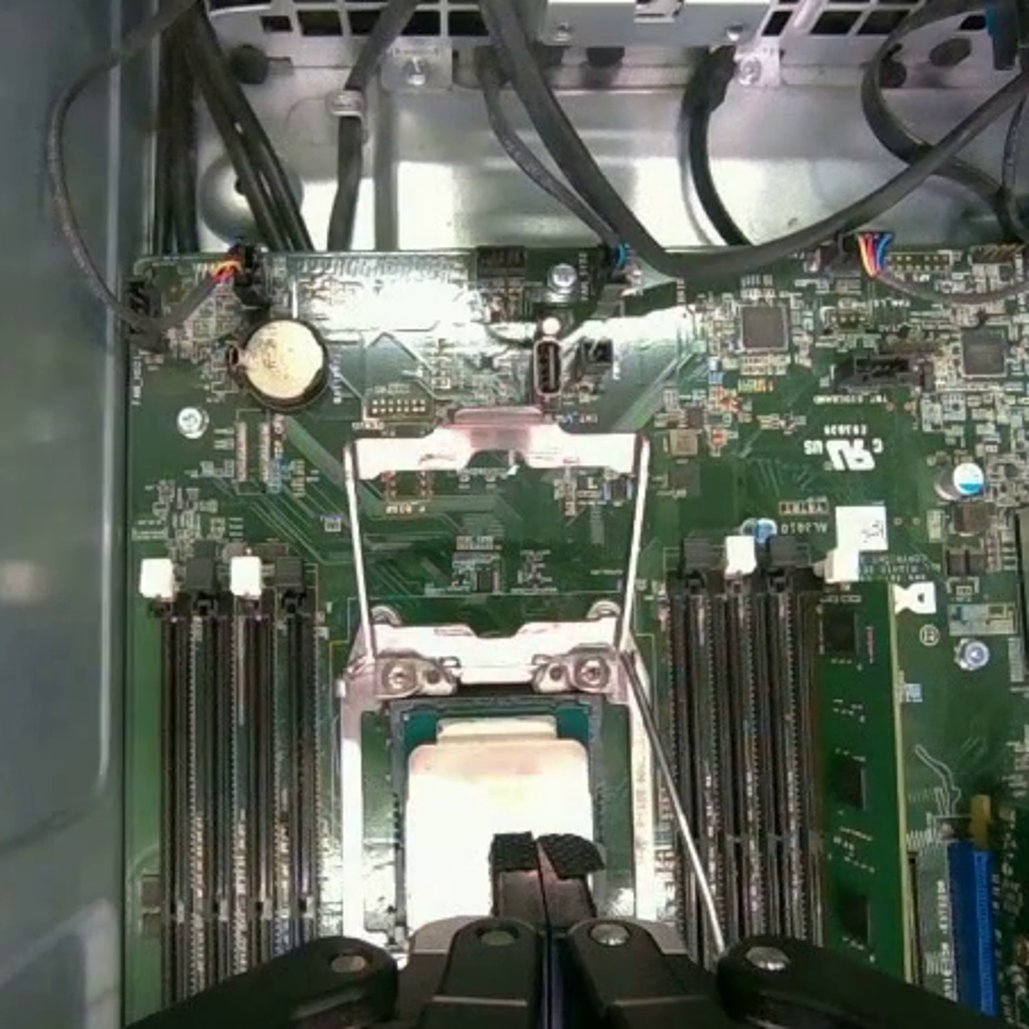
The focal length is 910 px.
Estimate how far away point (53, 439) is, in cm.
19.0
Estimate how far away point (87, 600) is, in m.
0.205
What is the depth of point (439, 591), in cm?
22.4
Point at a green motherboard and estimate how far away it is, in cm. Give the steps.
Position in the image: (823, 430)
Endpoints: (128, 632), (1023, 632)
Span in the image = 1023 − 128 = 895 px
Physical span ≈ 22.4 cm
Distance from the camera = focal length × physical span ÷ span in the image = 910 × 22.4 ÷ 895 = 22.8 cm
